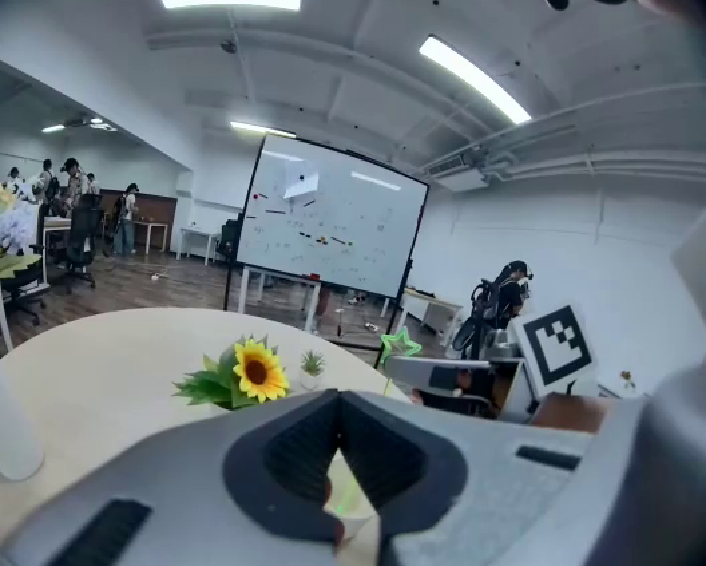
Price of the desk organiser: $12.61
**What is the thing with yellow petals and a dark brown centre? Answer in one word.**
Sunflower

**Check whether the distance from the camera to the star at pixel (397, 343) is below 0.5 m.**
yes

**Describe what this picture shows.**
A gripper is held over a round table with plants on it, in a large room with a whiteboard, desks and several people in the background.

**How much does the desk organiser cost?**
The desk organiser costs $12.61.

